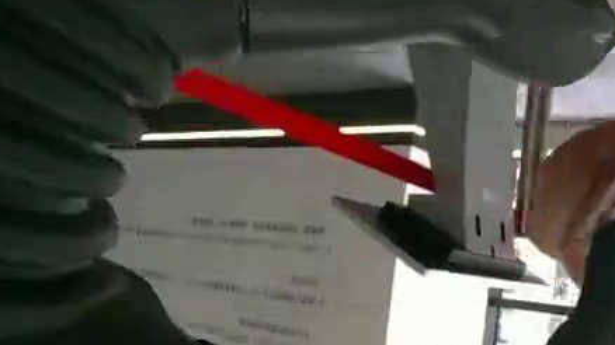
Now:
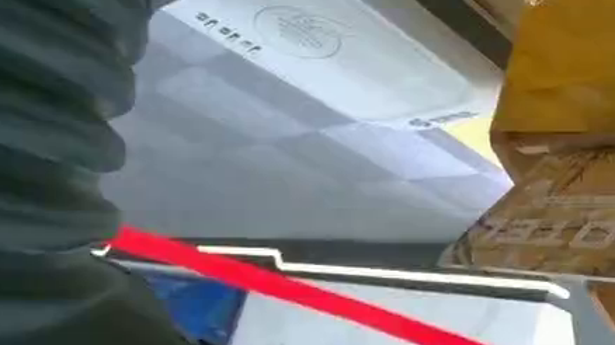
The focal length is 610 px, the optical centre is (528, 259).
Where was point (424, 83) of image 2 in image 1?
out of view
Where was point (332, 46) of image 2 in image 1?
out of view
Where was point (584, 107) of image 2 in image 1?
out of view
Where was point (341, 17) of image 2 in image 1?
out of view
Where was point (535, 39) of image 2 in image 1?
out of view
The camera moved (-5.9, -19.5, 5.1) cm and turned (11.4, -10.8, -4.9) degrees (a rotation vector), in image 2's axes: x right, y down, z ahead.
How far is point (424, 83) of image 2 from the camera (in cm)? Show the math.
Same point in image 1: out of view, so can't triangulate
Depth ≈ 21.5 cm
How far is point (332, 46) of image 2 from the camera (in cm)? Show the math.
Same point in image 1: out of view, so can't triangulate
Depth ≈ 20.5 cm
